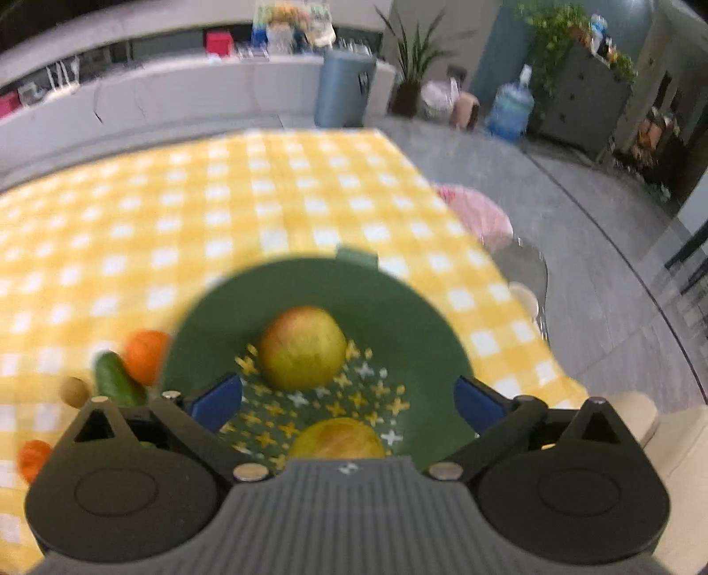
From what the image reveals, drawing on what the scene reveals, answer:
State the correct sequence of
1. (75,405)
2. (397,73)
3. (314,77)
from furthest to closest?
(397,73) > (314,77) > (75,405)

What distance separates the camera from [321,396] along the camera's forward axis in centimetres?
26.7

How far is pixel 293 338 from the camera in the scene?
23.0cm

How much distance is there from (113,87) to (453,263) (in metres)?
1.662

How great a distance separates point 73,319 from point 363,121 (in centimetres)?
160.4

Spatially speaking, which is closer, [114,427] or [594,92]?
[114,427]

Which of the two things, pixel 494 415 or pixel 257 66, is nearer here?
pixel 494 415

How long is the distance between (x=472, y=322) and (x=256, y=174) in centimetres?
34.7

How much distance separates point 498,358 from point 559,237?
1.334 meters

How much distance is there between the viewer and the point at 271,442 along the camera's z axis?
0.769ft

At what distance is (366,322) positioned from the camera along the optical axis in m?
0.267

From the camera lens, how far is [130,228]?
1.110 feet

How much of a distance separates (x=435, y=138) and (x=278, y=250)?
1656 millimetres

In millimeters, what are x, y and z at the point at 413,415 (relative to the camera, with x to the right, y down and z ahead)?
(51, 95, 252)

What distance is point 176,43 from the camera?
1.349 metres

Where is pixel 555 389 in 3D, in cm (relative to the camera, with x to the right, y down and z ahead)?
(22.9, 10.2, 30.7)

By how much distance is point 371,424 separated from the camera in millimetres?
258

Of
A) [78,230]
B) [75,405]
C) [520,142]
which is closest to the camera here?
[75,405]

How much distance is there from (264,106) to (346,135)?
3.849ft

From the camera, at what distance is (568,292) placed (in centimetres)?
108.6

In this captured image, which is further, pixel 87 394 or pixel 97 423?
pixel 87 394

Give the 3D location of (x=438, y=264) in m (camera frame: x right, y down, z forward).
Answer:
(0.107, -0.039, 0.387)

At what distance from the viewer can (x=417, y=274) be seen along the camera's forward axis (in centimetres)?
37.1
